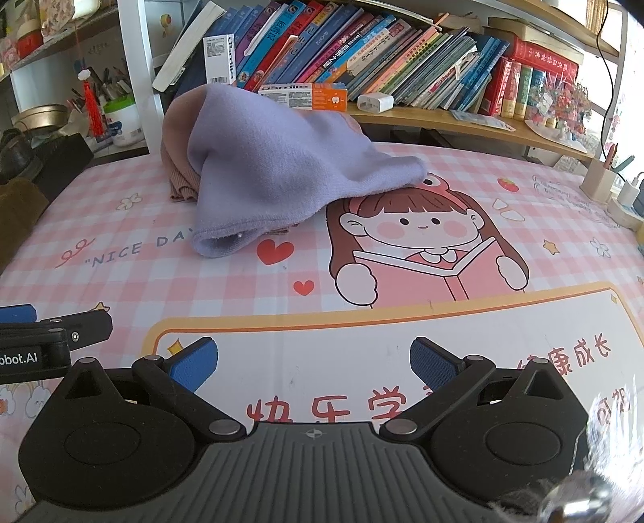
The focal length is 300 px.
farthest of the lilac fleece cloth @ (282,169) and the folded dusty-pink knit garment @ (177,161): The folded dusty-pink knit garment.
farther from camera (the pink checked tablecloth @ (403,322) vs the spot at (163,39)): The spot at (163,39).
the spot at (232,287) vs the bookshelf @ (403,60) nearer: The spot at (232,287).
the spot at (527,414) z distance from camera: 2.0 inches.
